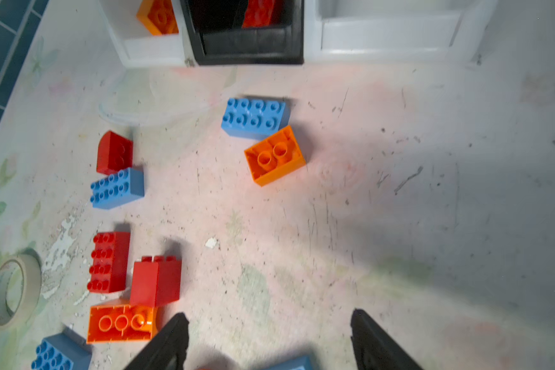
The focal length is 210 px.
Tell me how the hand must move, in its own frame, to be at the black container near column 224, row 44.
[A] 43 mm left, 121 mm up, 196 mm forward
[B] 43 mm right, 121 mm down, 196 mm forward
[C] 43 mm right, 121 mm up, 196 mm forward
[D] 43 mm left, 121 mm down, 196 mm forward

A

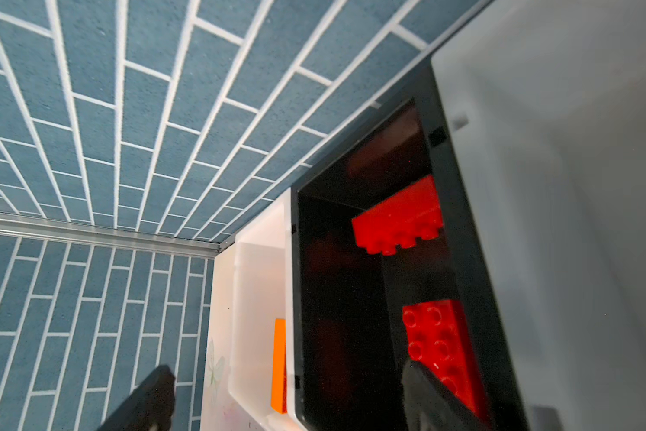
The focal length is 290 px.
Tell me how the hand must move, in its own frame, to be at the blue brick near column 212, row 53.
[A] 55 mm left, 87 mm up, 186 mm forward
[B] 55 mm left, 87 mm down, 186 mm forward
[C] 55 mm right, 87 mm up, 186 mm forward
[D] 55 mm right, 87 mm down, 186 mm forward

A

